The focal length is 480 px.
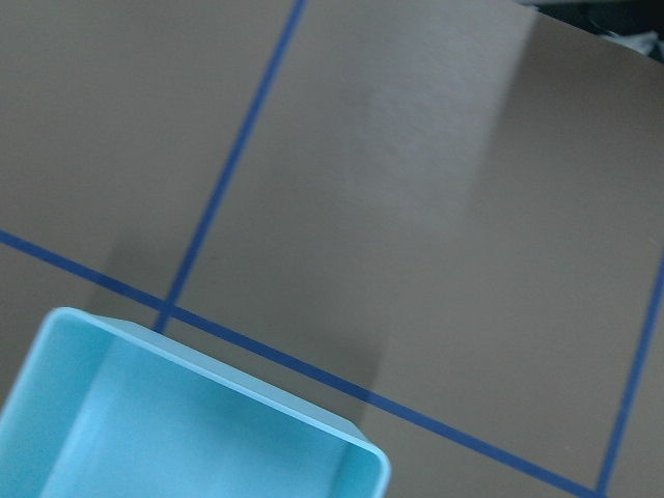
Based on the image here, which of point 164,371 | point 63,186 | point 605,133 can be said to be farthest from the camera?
point 605,133

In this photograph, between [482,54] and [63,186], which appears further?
[482,54]

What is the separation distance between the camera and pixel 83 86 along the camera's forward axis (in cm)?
45.7

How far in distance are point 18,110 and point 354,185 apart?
12.81 inches

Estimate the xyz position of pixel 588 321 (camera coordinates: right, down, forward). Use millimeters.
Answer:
(239, 69, 446)

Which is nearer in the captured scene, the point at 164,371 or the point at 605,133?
the point at 164,371

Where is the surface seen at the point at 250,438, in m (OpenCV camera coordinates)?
(-0.070, 0.164, 0.410)

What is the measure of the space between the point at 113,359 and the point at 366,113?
1.059ft

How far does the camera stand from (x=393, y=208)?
0.454m

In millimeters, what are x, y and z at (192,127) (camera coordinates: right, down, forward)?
(-133, -115, 456)

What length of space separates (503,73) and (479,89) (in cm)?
3.1

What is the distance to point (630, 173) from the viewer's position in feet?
1.533

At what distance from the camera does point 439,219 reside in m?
0.454

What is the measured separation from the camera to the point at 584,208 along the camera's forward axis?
18.13 inches

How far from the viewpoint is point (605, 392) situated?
437 mm

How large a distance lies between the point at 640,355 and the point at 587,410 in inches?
2.87

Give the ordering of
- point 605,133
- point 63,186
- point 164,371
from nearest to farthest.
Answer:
1. point 164,371
2. point 63,186
3. point 605,133

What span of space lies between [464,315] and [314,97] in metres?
0.253

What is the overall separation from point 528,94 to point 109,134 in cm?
40.9

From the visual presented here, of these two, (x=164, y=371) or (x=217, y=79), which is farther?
(x=217, y=79)

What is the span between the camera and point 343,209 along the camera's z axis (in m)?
0.452

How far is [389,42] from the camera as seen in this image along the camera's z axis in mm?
478

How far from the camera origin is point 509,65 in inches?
18.86
